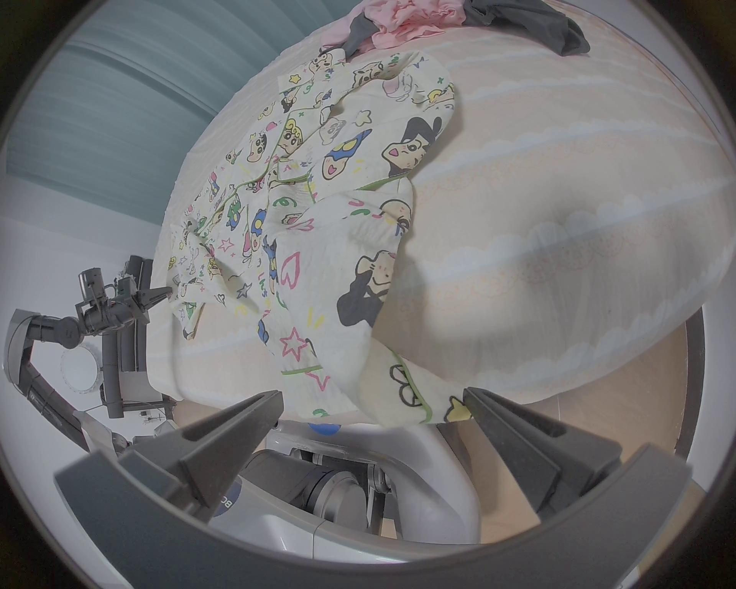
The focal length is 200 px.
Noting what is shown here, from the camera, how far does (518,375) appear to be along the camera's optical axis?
9.4cm

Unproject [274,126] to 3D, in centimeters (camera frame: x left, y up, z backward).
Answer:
(15.0, 27.1, -24.1)

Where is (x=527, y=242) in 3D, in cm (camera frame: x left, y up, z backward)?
(-9.9, 3.2, -9.9)

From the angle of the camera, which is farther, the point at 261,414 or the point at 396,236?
the point at 396,236

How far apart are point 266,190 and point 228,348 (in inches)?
8.14

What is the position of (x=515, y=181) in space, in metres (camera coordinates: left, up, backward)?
(-0.102, 0.078, -0.105)

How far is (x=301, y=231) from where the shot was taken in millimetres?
127

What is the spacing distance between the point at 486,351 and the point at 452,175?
12.3 cm

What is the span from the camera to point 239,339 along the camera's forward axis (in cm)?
20.4

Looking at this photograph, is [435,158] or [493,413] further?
[435,158]

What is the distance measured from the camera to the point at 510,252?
104 mm

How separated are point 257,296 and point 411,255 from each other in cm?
16.0

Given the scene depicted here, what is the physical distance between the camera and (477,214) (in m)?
0.115

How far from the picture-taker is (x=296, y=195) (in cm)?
18.5

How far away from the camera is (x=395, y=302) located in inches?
5.22

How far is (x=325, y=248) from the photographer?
11.0 centimetres

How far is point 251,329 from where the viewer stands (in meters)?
0.195

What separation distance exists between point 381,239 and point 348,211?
30 millimetres

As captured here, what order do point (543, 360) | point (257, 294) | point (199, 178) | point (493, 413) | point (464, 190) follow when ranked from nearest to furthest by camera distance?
point (493, 413) < point (543, 360) < point (464, 190) < point (257, 294) < point (199, 178)

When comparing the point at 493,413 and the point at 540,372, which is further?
the point at 540,372

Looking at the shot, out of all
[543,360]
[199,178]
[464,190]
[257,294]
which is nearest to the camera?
[543,360]

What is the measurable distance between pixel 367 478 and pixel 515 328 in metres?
0.437

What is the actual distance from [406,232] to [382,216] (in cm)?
2.1
